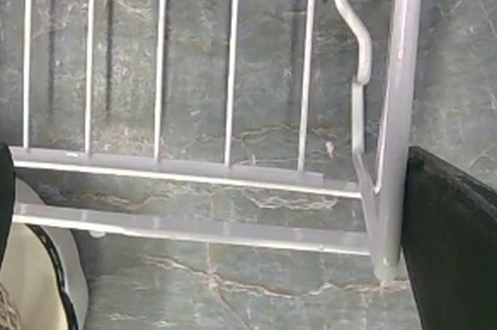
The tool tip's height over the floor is 135 mm.
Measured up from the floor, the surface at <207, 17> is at 0 mm.
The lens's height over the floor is 278 mm.
